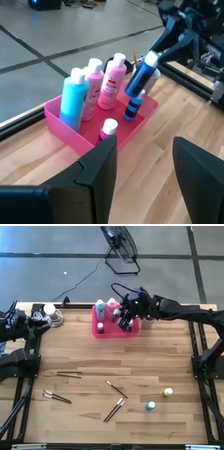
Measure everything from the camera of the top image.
> how far sideways is the teal bottle at (74,99) from the tool tip
Looks like 117 millimeters left.
> Distance from the end of the fingers to the tiny dark red bottle at (107,130), please.
I'd put it at 295 millimeters.
> How far does the arm still need to advance before the fingertips are even with the blue bottle at (139,79)?
That'd be 300 millimeters.
> Can you tell how far the teal bottle at (74,99) is from the camera?
The teal bottle at (74,99) sits about 405 millimeters away.
